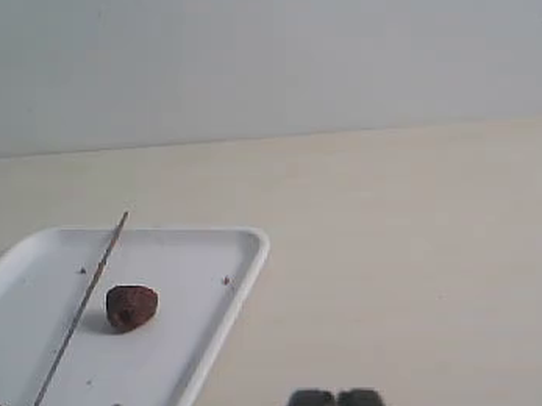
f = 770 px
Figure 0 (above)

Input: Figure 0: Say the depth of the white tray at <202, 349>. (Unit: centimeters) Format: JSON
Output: {"answer_cm": 44.4}
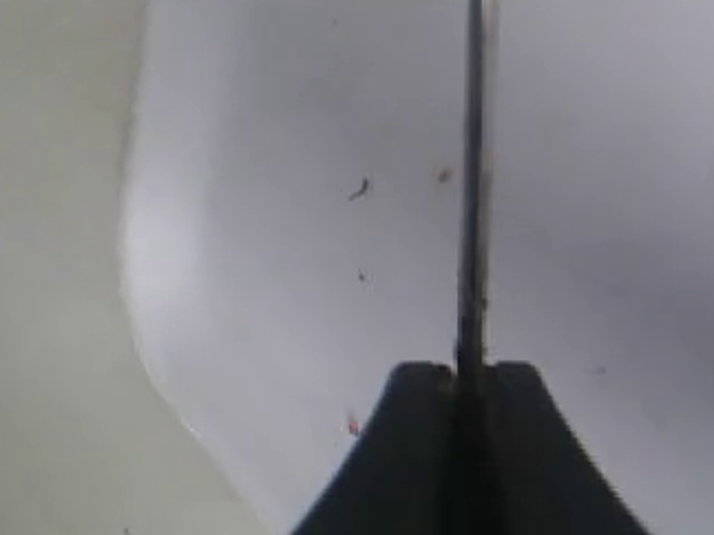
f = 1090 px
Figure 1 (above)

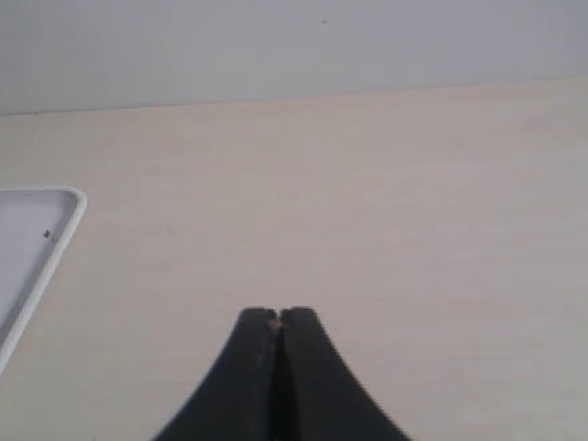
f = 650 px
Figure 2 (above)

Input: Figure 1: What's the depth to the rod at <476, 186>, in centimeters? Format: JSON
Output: {"answer_cm": 16.2}
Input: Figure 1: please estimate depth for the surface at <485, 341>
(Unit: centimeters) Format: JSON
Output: {"answer_cm": 16.7}
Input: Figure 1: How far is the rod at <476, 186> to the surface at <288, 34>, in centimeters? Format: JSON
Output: {"answer_cm": 5.3}
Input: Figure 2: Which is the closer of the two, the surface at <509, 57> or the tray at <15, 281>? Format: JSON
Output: {"answer": "tray at <15, 281>"}
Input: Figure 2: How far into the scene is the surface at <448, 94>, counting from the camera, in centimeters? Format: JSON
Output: {"answer_cm": 68.5}
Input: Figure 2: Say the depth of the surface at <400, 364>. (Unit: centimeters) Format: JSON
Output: {"answer_cm": 37.6}
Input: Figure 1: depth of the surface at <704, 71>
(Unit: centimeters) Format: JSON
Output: {"answer_cm": 12.6}
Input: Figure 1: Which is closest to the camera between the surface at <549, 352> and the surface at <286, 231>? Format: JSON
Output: {"answer": "surface at <549, 352>"}
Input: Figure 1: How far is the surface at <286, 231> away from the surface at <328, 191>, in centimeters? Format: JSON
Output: {"answer_cm": 1.7}
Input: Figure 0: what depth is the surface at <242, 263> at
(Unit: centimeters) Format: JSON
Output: {"answer_cm": 51.9}
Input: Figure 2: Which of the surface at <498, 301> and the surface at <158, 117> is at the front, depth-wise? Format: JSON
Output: {"answer": "surface at <498, 301>"}
